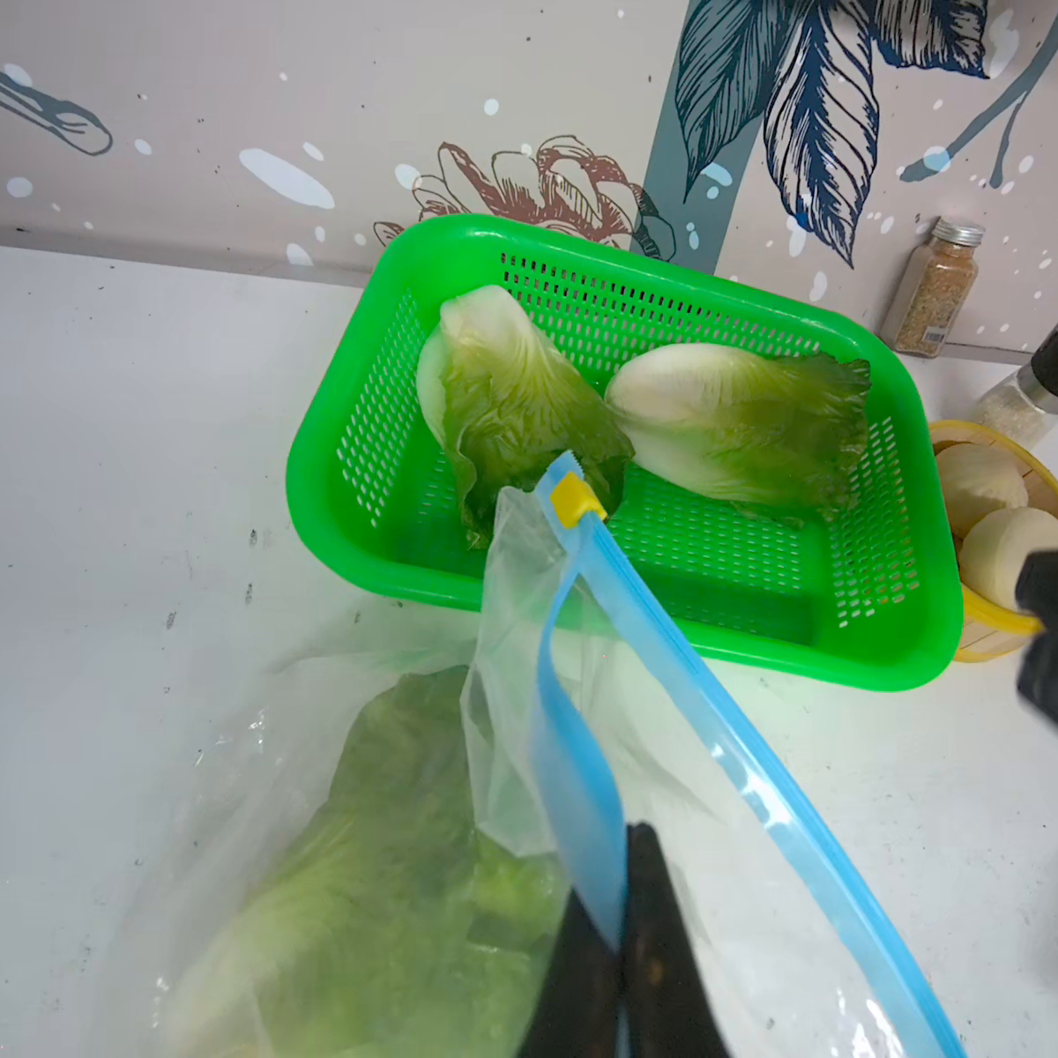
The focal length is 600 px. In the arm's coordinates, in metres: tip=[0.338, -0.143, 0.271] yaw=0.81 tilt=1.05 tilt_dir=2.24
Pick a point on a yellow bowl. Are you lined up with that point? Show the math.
Yellow bowl: pixel (999, 629)
Where the gripper would land if it went straight down: (492, 897)
Offset right in the image ≈ 0.317 m
Offset up in the image ≈ 0.146 m
Image right, in the arm's axes = (cos(yaw), sin(yaw)) = (cos(0.81), sin(0.81)) = (0.689, 0.724)
Image up, in the arm's axes = (-sin(yaw), cos(yaw)) = (-0.724, 0.689)
Move = offset right * image right + offset up * image up = 0.317 * (0.689, 0.724) + 0.146 * (-0.724, 0.689) = (0.113, 0.330) m
Target = tip + move = (0.338, -0.143) + (0.113, 0.330) = (0.451, 0.187) m
Distance to move = sqrt(0.113^2 + 0.330^2) = 0.349 m
Lined up (within 0.02 m)? 0.349 >= 0.02, so no
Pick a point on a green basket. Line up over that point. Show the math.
Green basket: pixel (835, 604)
Where the gripper would land if it went straight down: (492, 897)
Offset right in the image ≈ 0.225 m
Offset up in the image ≈ 0.171 m
Image right, in the arm's axes = (cos(yaw), sin(yaw)) = (cos(0.81), sin(0.81)) = (0.689, 0.724)
Image up, in the arm's axes = (-sin(yaw), cos(yaw)) = (-0.724, 0.689)
Move = offset right * image right + offset up * image up = 0.225 * (0.689, 0.724) + 0.171 * (-0.724, 0.689) = (0.031, 0.281) m
Target = tip + move = (0.338, -0.143) + (0.031, 0.281) = (0.369, 0.138) m
Distance to move = sqrt(0.031^2 + 0.281^2) = 0.283 m
Lined up to begin with (within 0.02 m)? 0.283 >= 0.02, so no
